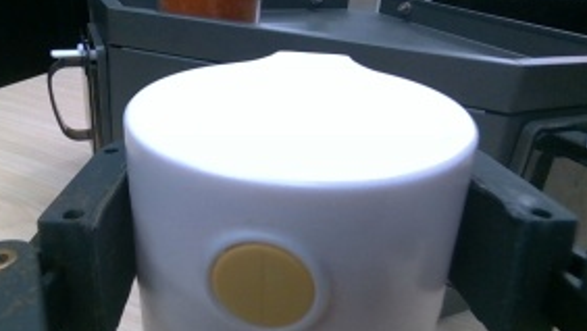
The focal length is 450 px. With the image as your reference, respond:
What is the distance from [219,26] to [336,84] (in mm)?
164

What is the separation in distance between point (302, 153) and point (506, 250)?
0.038 m

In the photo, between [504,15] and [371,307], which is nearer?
[371,307]

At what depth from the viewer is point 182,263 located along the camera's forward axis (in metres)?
0.069

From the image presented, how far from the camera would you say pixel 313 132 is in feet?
0.231

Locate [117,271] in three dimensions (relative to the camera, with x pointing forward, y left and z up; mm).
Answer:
(77, 31, -18)

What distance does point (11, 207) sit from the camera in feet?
1.070

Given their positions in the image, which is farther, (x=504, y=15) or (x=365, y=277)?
(x=504, y=15)

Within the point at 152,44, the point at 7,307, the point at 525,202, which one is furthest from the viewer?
the point at 152,44

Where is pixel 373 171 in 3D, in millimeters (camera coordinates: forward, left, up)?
(63, -11, -1)

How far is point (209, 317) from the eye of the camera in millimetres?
70

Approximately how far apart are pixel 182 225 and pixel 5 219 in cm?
31.4

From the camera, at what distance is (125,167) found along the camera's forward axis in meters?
0.084

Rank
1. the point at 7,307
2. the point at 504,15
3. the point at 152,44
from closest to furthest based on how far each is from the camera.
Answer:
1. the point at 7,307
2. the point at 152,44
3. the point at 504,15

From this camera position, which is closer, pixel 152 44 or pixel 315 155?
pixel 315 155

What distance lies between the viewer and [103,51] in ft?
0.861

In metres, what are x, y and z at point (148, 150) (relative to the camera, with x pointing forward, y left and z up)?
(0.066, 0.022, 0.002)

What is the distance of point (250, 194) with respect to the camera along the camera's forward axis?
60mm

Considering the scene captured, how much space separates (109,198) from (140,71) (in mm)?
201

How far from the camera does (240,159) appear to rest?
6.2 cm

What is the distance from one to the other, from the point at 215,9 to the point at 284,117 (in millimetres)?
214

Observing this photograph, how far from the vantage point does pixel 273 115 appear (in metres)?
0.074
